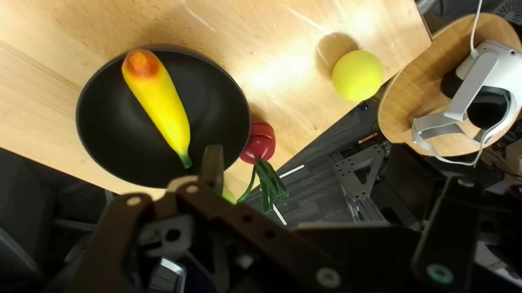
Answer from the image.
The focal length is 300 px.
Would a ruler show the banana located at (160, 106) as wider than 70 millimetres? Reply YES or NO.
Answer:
NO
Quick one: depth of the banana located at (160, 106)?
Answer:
27.3 centimetres
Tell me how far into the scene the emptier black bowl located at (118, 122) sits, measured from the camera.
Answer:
32.8 centimetres
